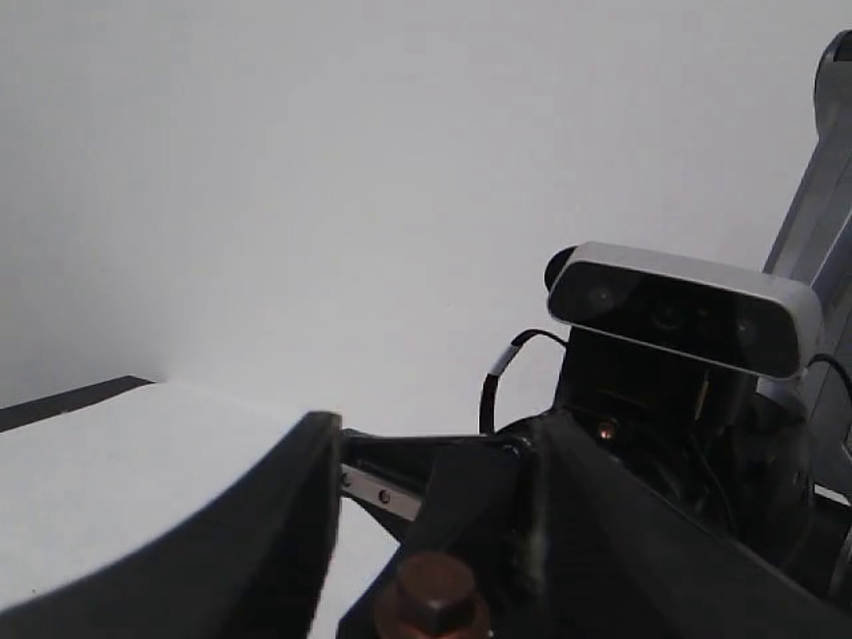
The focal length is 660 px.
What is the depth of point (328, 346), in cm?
81.6
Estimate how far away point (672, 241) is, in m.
0.682
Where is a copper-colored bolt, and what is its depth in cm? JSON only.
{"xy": [433, 602], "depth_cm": 11.6}
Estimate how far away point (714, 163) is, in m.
0.659
